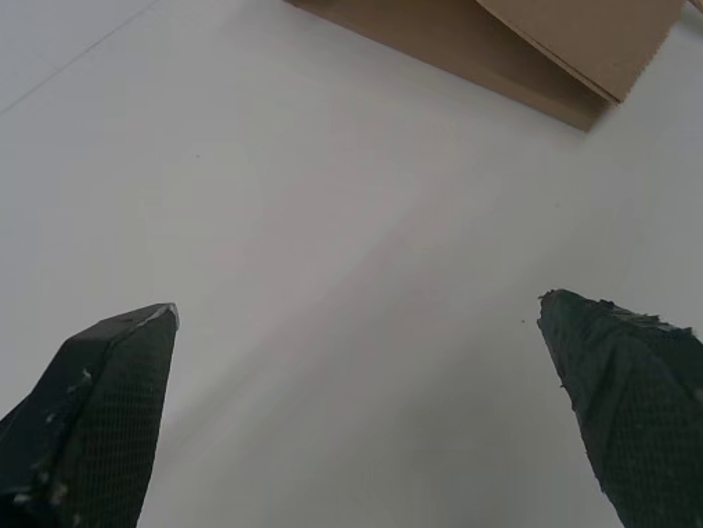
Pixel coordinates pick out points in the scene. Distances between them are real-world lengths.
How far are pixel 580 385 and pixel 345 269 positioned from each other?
11.2cm

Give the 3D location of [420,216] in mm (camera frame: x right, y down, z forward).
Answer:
(24, -17, 199)

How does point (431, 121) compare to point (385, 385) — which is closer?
point (385, 385)

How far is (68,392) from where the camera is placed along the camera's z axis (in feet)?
0.209

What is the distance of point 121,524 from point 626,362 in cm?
7.3

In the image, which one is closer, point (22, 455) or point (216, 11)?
point (22, 455)

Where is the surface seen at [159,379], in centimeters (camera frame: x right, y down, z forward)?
(-3.3, 2.0, 9.1)

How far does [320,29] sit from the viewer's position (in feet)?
0.834

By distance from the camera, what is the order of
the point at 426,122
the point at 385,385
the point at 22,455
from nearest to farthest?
the point at 22,455
the point at 385,385
the point at 426,122

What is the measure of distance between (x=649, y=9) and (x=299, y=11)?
0.481ft

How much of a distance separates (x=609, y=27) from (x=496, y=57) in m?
0.040

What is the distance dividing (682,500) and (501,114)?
17.1 centimetres

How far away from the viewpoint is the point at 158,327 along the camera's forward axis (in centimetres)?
9.0

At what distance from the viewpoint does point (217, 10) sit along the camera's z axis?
0.274 m

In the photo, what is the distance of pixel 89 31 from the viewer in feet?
0.950

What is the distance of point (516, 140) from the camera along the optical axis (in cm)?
20.7

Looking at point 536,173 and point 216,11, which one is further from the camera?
point 216,11

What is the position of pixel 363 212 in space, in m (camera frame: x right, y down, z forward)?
(0.004, -0.019, 0.204)

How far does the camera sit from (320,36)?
253 mm

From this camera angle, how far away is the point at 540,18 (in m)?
0.196

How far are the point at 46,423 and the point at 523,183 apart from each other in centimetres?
17.5

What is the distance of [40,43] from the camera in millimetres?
293

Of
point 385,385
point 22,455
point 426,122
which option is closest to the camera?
point 22,455
